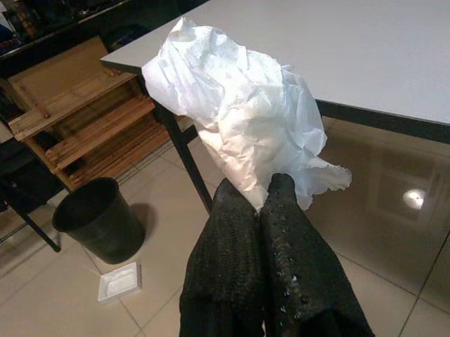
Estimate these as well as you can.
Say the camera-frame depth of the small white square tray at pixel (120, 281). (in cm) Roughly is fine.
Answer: Maybe 98 cm.
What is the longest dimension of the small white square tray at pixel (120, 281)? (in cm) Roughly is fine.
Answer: Best guess, 15 cm.
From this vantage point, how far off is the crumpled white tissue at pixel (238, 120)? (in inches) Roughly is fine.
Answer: Approximately 3 in.
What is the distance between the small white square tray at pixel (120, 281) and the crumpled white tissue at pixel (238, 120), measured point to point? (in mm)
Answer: About 1054 mm.
